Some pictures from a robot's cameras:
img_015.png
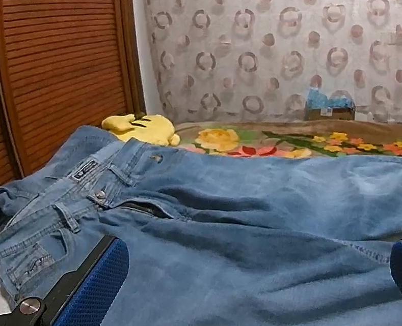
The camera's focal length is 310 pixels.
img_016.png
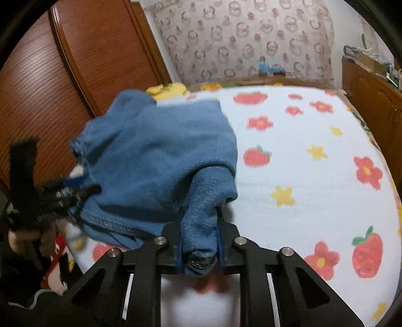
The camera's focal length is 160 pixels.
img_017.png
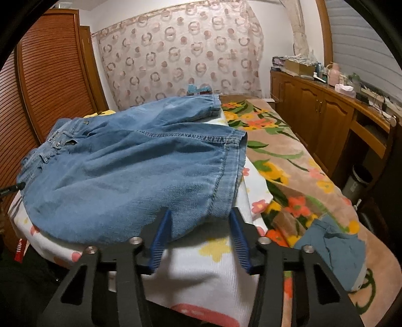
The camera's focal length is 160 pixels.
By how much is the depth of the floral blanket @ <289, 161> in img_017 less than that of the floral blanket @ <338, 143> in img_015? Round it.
0.6 metres.
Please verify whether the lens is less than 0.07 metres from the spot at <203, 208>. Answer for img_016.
Nope.
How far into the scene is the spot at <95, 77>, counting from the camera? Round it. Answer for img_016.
Around 0.6 metres.
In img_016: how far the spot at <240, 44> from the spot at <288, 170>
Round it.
Around 2.1 metres.
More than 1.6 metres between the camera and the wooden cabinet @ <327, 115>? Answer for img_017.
Nope.
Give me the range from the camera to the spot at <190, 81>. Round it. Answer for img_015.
Around 2.5 metres.
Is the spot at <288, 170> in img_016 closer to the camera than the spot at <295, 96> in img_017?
Yep.
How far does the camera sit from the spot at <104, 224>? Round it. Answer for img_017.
Around 0.1 metres.
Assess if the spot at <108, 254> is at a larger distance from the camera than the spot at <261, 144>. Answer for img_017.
Nope.
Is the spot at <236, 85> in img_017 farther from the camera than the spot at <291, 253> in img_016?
Yep.
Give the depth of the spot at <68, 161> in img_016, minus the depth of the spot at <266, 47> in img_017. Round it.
-0.8 metres.
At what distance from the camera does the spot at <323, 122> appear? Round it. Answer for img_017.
Around 0.9 metres.
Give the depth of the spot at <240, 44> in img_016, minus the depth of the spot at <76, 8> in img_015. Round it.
0.2 metres.
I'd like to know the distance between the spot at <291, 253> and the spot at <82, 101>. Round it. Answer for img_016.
Around 1.0 metres.
